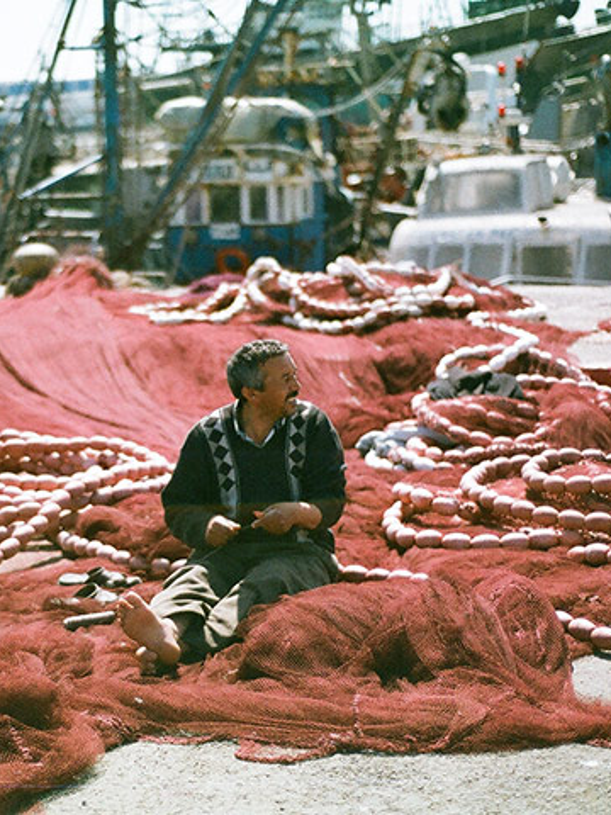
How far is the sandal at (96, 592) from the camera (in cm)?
492.6
